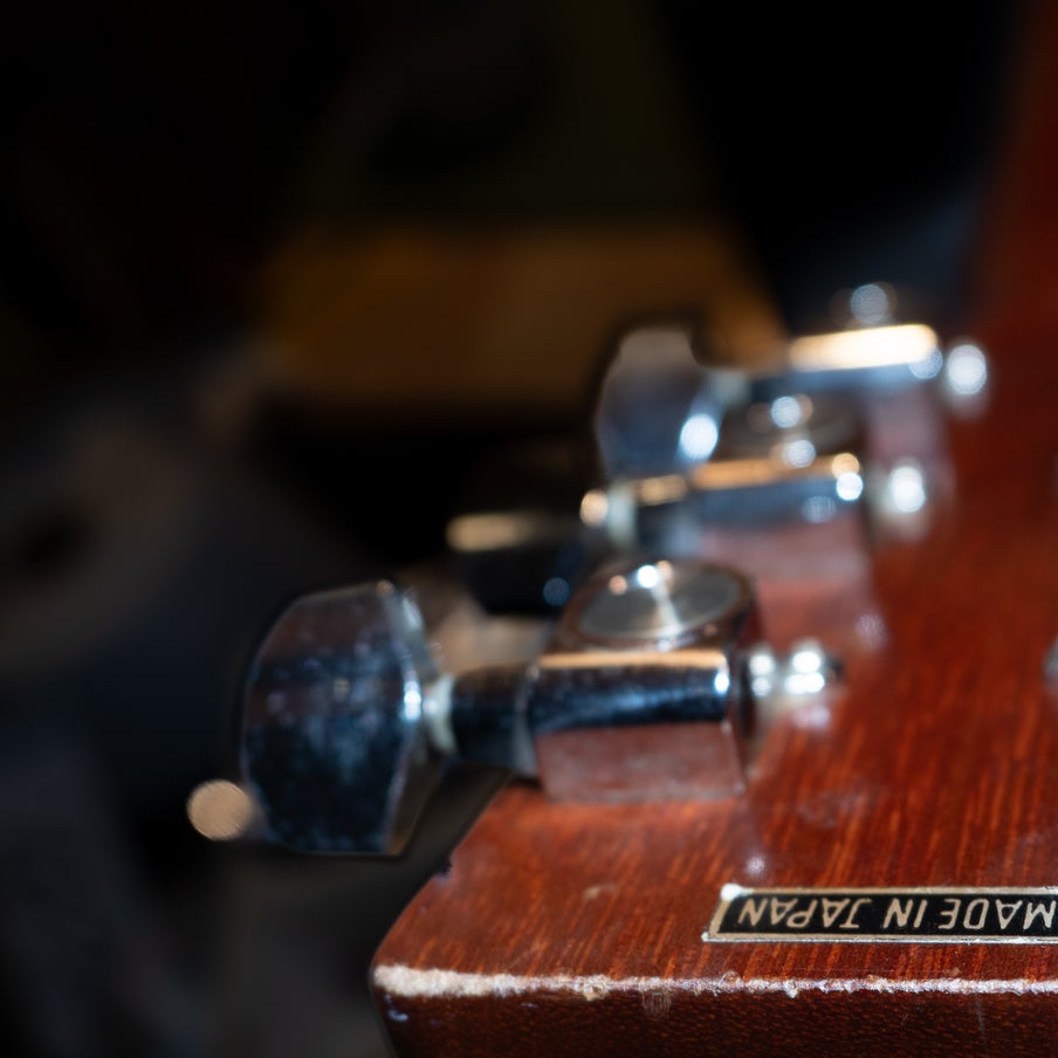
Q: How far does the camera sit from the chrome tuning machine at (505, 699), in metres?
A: Approximately 0.184 metres.
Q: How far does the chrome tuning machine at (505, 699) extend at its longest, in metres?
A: Approximately 0.044 metres.
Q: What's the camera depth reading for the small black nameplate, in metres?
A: Approximately 0.168 metres.
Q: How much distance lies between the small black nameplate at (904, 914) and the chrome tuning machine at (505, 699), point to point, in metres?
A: Approximately 0.037 metres.
